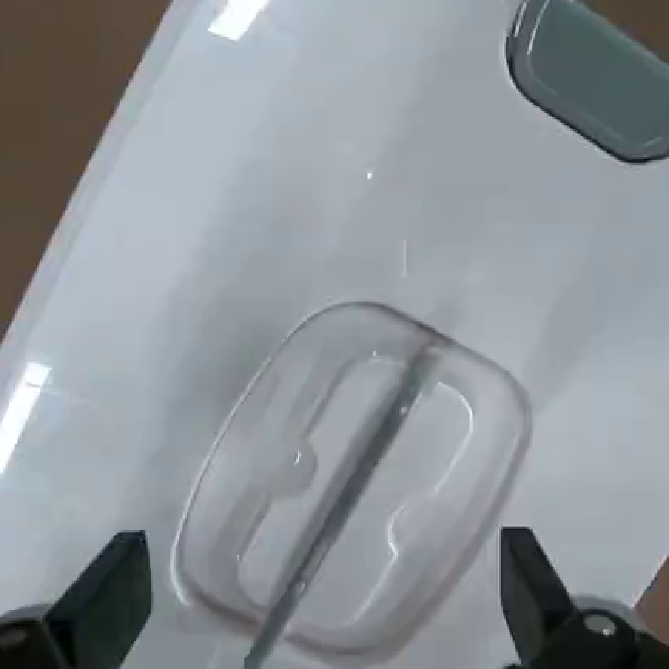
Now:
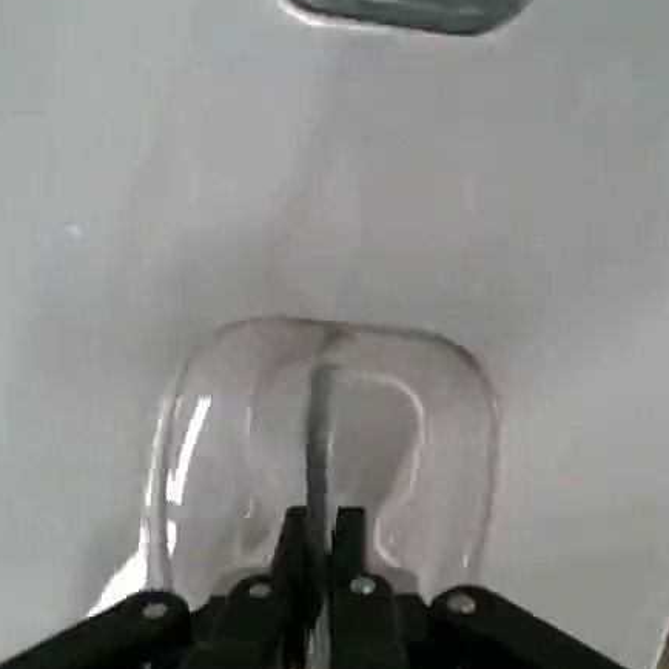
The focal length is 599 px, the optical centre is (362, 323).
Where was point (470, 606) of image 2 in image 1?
on the gripper
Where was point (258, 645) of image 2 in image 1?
on the gripper
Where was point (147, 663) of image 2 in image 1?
on the gripper
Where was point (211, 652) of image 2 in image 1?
on the gripper
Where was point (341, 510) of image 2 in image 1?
on the gripper
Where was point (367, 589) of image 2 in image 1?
on the gripper
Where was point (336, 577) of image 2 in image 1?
on the gripper
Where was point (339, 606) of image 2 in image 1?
on the gripper
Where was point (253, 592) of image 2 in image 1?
on the gripper
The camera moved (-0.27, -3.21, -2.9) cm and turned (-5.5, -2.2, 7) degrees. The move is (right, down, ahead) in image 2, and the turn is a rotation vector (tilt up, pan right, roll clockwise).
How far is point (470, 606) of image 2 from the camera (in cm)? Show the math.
Same point in image 1: it moves with the camera, so can't triangulate
Depth by eye ~ 10.0 cm
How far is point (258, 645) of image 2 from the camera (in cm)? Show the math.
Same point in image 1: it moves with the camera, so can't triangulate
Depth by eye ~ 9.3 cm
